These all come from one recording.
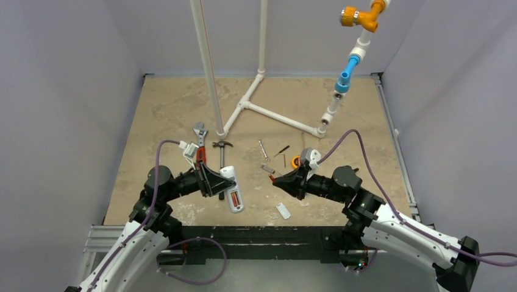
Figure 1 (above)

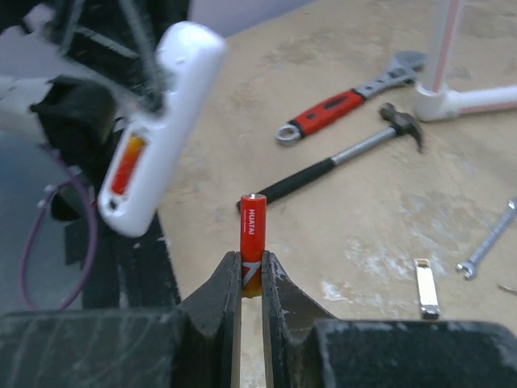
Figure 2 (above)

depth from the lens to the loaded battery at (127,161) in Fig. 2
22.8 centimetres.

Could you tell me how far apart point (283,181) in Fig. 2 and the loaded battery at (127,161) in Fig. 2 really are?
21.9 centimetres.

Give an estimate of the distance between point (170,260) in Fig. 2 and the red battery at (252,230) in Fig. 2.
28.6 centimetres.

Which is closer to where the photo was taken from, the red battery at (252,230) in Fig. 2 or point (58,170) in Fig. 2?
The red battery at (252,230) in Fig. 2.

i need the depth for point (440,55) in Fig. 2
36.7 centimetres.

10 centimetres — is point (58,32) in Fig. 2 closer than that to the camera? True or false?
False.

